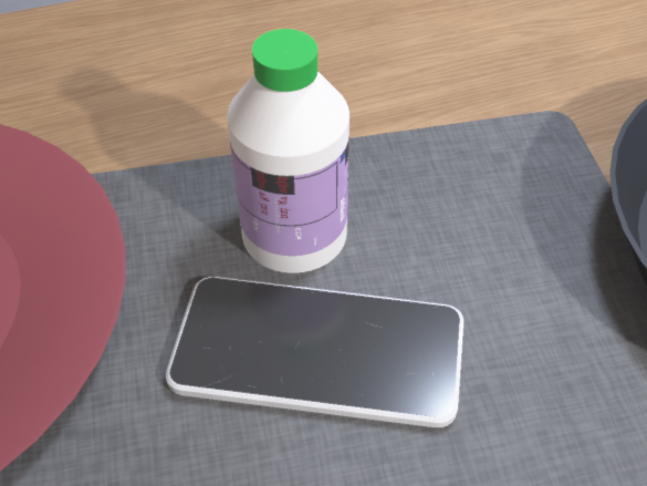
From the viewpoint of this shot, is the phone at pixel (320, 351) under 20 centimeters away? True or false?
false
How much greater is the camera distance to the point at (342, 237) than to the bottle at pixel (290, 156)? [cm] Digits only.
7.3
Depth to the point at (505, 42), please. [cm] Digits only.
59.9
